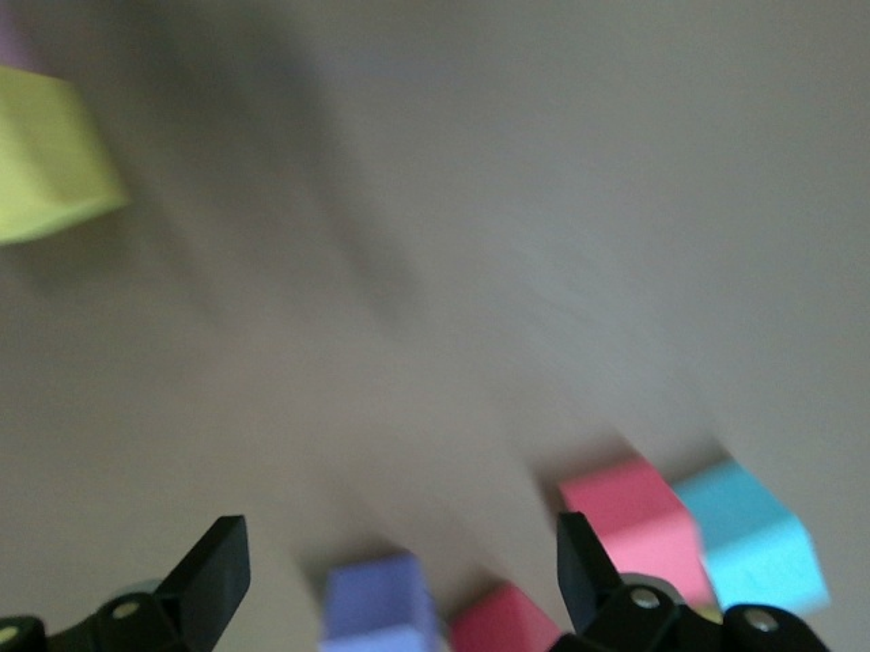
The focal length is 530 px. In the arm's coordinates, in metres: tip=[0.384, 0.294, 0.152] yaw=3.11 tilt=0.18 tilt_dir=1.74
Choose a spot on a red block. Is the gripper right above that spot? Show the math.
Red block: pixel (506, 624)
Going straight down, the gripper lands at: (407, 353)
Gap right in the picture ≈ 0.060 m
Gap up in the picture ≈ -0.179 m
Picture right, in the arm's axes = (cos(yaw), sin(yaw)) = (cos(3.11), sin(3.11)) = (-1.000, 0.032)
Picture up, in the arm's axes = (-sin(yaw), cos(yaw)) = (-0.032, -1.000)
Move = gap right * picture right + gap up * picture up = 0.060 * (-1.000, 0.032) + (-0.179) * (-0.032, -1.000) = (-0.054, 0.181) m
New position = tip + move = (0.384, 0.294) + (-0.054, 0.181) = (0.330, 0.475) m
Distance to move = sqrt((-0.054)^2 + 0.181^2) = 0.189 m
Lined up (within 0.02 m)? 0.189 >= 0.02, so no
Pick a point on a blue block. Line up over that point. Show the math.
Blue block: pixel (759, 556)
Going straight down, the gripper lands at: (407, 353)
Gap right in the picture ≈ 0.197 m
Gap up in the picture ≈ -0.107 m
Picture right, in the arm's axes = (cos(yaw), sin(yaw)) = (cos(3.11), sin(3.11)) = (-1.000, 0.032)
Picture up, in the arm's axes = (-sin(yaw), cos(yaw)) = (-0.032, -1.000)
Move = gap right * picture right + gap up * picture up = 0.197 * (-1.000, 0.032) + (-0.107) * (-0.032, -1.000) = (-0.194, 0.113) m
New position = tip + move = (0.384, 0.294) + (-0.194, 0.113) = (0.190, 0.407) m
Distance to move = sqrt((-0.194)^2 + 0.113^2) = 0.225 m
Lined up to begin with (within 0.02 m)? 0.225 >= 0.02, so no
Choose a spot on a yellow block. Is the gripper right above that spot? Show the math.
Yellow block: pixel (59, 179)
Going straight down, the gripper lands at: (407, 353)
Gap right in the picture ≈ -0.155 m
Gap up in the picture ≈ 0.102 m
Picture right, in the arm's axes = (cos(yaw), sin(yaw)) = (cos(3.11), sin(3.11)) = (-1.000, 0.032)
Picture up, in the arm's axes = (-sin(yaw), cos(yaw)) = (-0.032, -1.000)
Move = gap right * picture right + gap up * picture up = -0.155 * (-1.000, 0.032) + 0.102 * (-0.032, -1.000) = (0.152, -0.107) m
New position = tip + move = (0.384, 0.294) + (0.152, -0.107) = (0.536, 0.187) m
Distance to move = sqrt(0.152^2 + (-0.107)^2) = 0.186 m
Lined up (within 0.02 m)? 0.186 >= 0.02, so no
